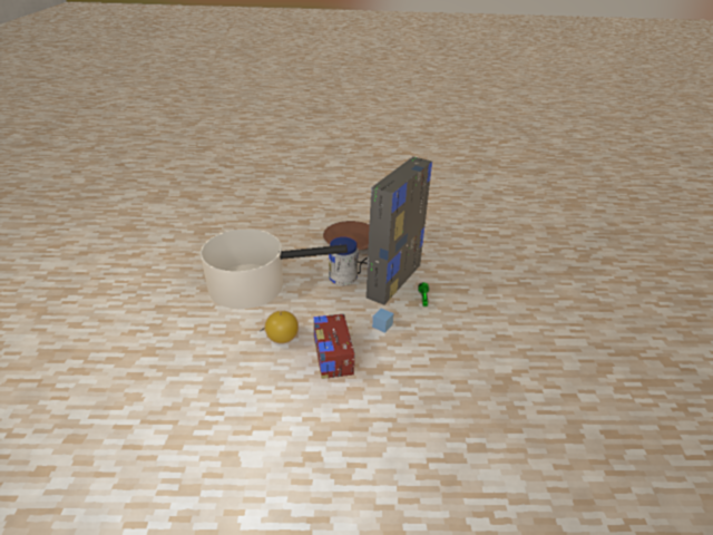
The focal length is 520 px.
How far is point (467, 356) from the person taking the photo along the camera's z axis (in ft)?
3.840

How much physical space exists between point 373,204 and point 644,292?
792mm

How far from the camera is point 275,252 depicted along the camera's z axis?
1.375 metres

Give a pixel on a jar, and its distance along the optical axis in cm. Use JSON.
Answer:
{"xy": [343, 262], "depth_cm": 132.6}

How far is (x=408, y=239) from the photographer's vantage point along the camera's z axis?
1.307 metres

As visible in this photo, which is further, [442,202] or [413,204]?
[442,202]

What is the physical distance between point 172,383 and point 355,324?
17.01 inches

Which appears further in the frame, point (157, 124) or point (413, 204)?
point (157, 124)

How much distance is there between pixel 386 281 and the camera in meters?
1.268

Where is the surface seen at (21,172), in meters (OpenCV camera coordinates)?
(-1.226, -0.349, 1.891)

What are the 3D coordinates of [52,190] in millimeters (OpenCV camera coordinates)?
(-1047, -267, 1782)

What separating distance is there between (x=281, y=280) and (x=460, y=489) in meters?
0.678

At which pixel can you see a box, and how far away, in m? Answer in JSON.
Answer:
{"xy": [333, 346], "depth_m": 1.092}

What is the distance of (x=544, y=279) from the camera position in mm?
1425

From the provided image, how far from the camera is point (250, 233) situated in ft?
4.544

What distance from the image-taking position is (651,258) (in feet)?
5.011

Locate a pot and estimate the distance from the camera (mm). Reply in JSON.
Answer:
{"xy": [250, 256], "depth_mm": 1426}

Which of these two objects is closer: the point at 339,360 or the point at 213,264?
the point at 339,360

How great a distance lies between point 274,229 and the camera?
1.607m

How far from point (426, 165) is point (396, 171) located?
0.276 feet
